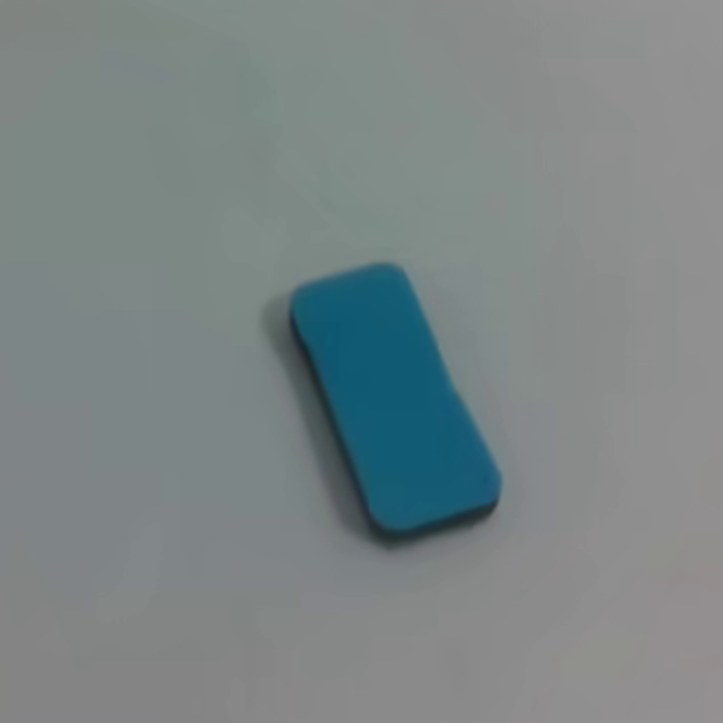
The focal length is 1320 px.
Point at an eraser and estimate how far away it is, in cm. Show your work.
Location: (391, 400)
Opposite edges: (330, 425), (449, 377)
Apparent size = sqrt((449 - 330)**2 + (425 - 377)**2) = 128 px
True size ~ 4.8 cm
Depth = focal length * true size / apparent size = 1320 * 4.8 / 128 = 49.5 cm
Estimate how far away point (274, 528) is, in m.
0.464
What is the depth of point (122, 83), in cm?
61.1
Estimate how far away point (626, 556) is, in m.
0.453
